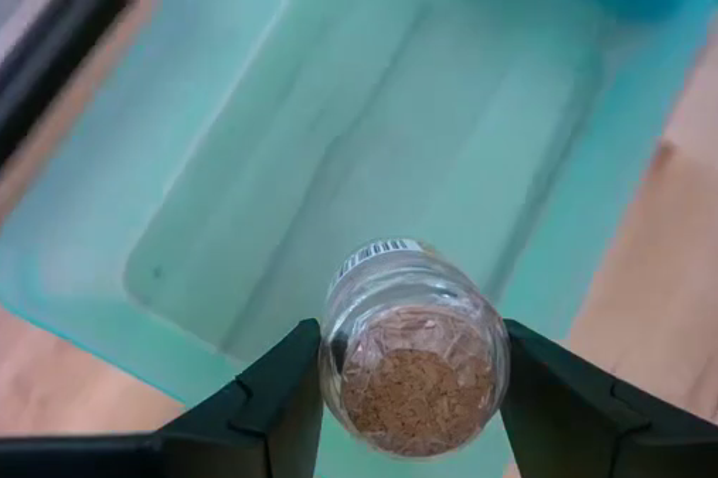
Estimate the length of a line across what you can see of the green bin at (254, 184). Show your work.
Real size ~ 30.2 cm
Edges: (21, 202), (629, 202)
Apparent size = 629 - 21 = 608 px
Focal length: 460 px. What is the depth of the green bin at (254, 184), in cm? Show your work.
Depth = focal length * real size / apparent size = 460 * 30.2 / 608 = 22.8 cm
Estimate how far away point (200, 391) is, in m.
0.212
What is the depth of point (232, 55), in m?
0.232
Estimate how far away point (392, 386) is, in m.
0.082
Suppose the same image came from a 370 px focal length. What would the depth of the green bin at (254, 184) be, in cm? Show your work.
Depth = focal length * real size / apparent size = 370 * 30.2 / 608 = 18.4 cm
